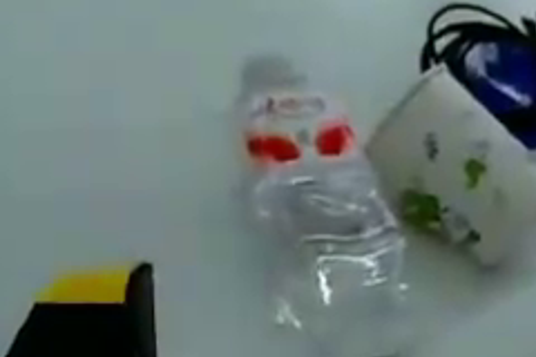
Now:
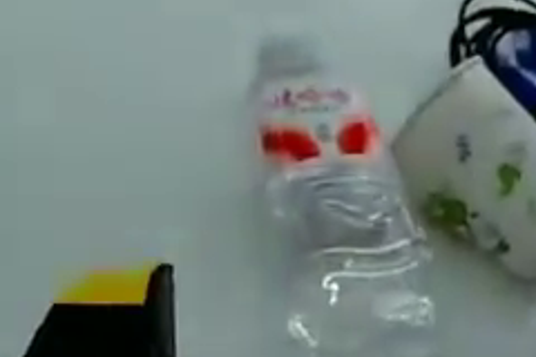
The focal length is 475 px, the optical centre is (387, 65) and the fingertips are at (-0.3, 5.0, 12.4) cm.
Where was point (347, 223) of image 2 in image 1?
[328, 214]
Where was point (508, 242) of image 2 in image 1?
[477, 232]
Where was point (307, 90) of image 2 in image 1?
[288, 99]
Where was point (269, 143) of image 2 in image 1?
[253, 148]
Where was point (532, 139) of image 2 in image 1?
[496, 137]
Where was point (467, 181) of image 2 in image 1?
[437, 178]
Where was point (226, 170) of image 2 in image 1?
[212, 175]
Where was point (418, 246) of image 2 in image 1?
[393, 234]
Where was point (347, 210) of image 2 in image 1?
[328, 203]
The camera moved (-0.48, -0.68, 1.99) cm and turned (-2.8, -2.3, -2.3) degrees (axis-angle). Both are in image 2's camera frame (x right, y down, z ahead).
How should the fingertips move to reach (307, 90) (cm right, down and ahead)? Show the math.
Match in image 1: (288, 99)
Lens distortion: small
With the camera's turn undone = (288, 99) rotated by (2.8, 2.3, 2.3) degrees = (307, 72)
Disparity in y = 72 - 90 = -18 px
Pixels from centre = 72 - 65 = 7 px
Depth = (focal length * move down - pixels from centre * move ahead) / disparity = (475 * (-0.68) - 7 * 1.99) / (-18) = (-323 - 13.93) / (-18) = -336.93 / (-18) = 18.7 cm
Right of the camera = (x - centre x) * depth / focal length = (307 - 387) * 18.7 / 475 = -3.1 cm
Down from the camera = (y - centre y) * depth / focal length = (90 - 65) * 18.7 / 475 = 1.0 cm
From the fingertips = (right, down, depth) - fingertips = (-3.1, 1.0, 18.7) - (-0.3, 5.0, 12.4) = (-2.8, -4.0, 6.3) cm
Is that point where the fingertips would close? no
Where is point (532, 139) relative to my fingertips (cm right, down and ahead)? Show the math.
Match in image 1: (496, 137)
Lens distortion: too large to triangulate
Depth by eye ~ 18.7 cm
Right of the camera ~ 6.0 cm
Down from the camera ~ 3.0 cm
From the fingertips = (right, down, depth) - fingertips = (6.0, 3.0, 18.7) - (-0.3, 5.0, 12.4) = (6.3, -2.0, 6.3) cm
Is that point where the fingertips would close? no
